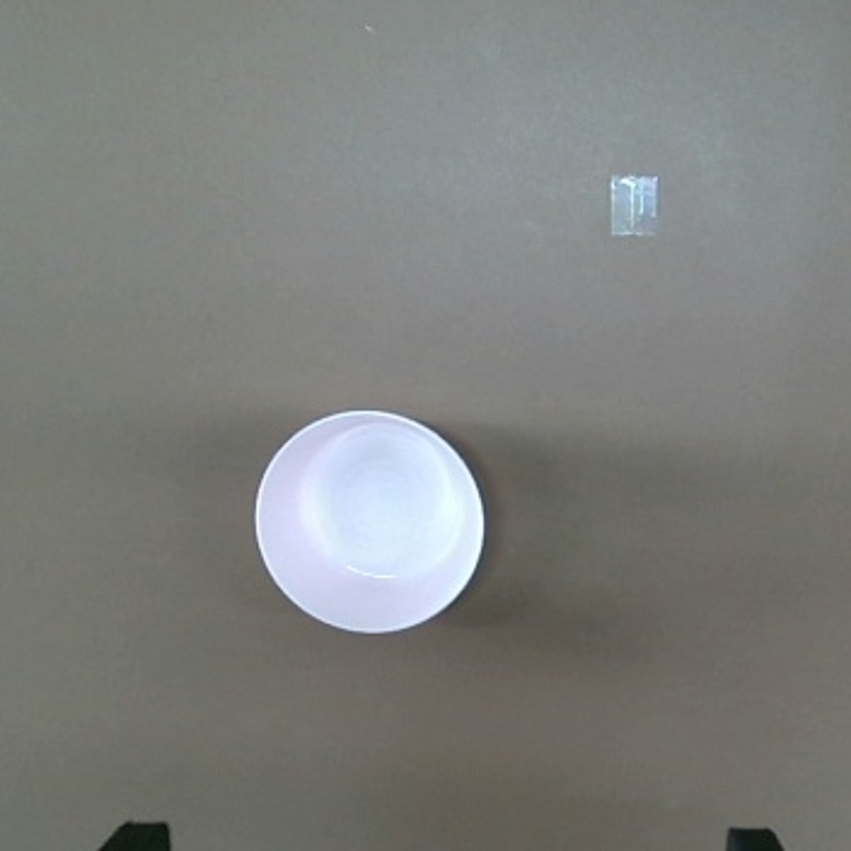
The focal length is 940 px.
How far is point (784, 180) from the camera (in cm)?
48.7
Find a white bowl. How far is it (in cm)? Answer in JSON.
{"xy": [368, 501], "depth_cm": 53.4}
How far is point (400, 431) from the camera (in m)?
0.523
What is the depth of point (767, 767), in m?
0.568
